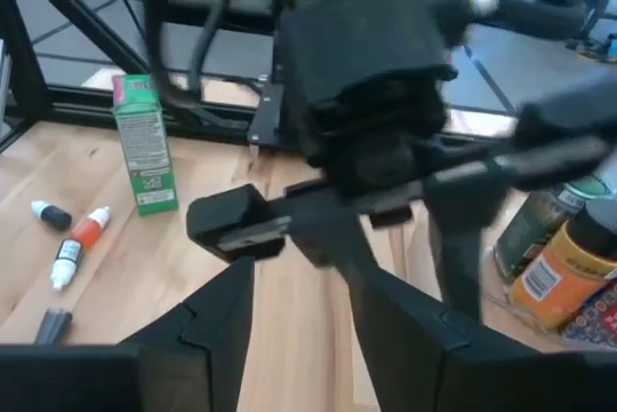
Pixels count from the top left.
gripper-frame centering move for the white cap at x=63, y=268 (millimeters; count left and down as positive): 193, 105
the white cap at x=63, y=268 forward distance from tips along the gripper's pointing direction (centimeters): 18
